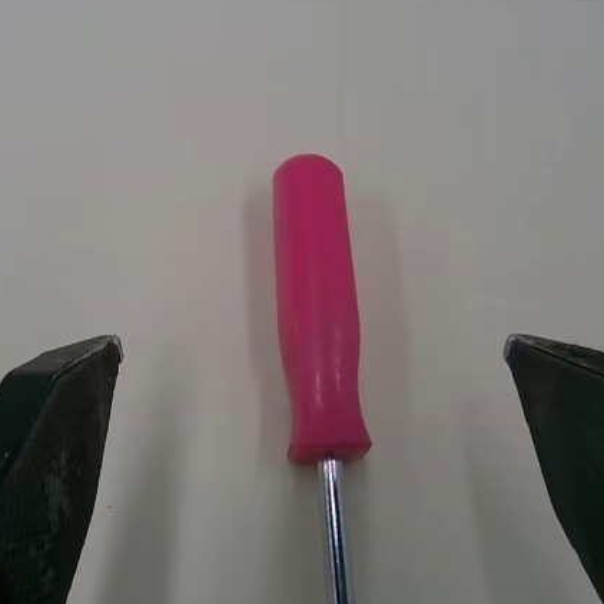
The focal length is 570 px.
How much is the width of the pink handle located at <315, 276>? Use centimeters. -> about 2.0 cm
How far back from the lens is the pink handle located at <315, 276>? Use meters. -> about 0.146 m
